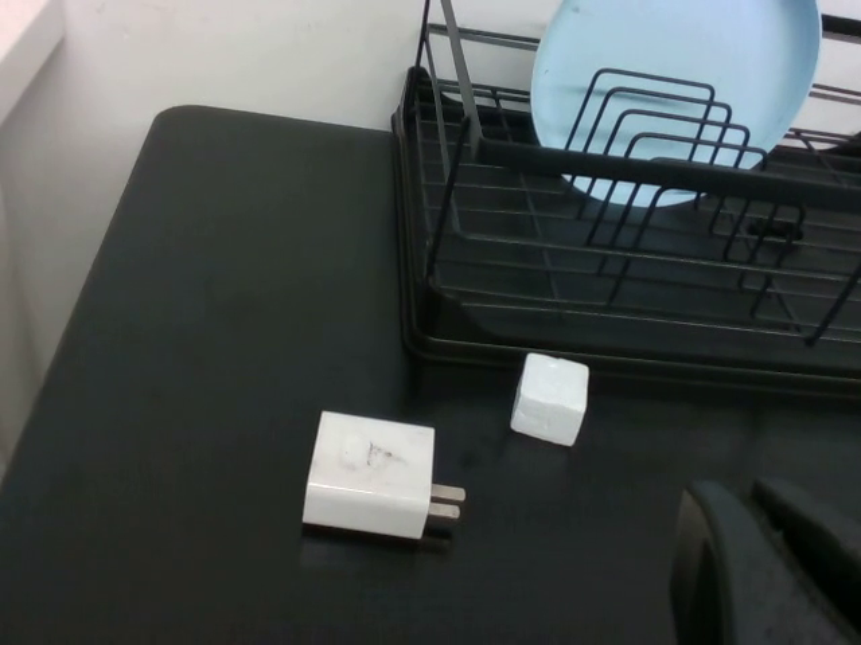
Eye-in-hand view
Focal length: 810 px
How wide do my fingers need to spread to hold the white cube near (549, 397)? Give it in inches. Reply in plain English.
A grasp on the white cube near (549, 397) requires a jaw opening of about 1.5 in.
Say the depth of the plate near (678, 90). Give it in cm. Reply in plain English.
The range from the camera to the plate near (678, 90) is 63.8 cm.
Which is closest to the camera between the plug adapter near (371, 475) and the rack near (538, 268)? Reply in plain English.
The plug adapter near (371, 475) and the rack near (538, 268) differ in depth, and the closer of them is the plug adapter.
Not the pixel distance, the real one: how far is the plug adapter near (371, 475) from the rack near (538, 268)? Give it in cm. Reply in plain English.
In the real scene, the plug adapter near (371, 475) and the rack near (538, 268) are separated by 22.3 cm, point to point.
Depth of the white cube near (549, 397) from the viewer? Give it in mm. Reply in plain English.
In this image, the depth of the white cube near (549, 397) is roughly 443 mm.
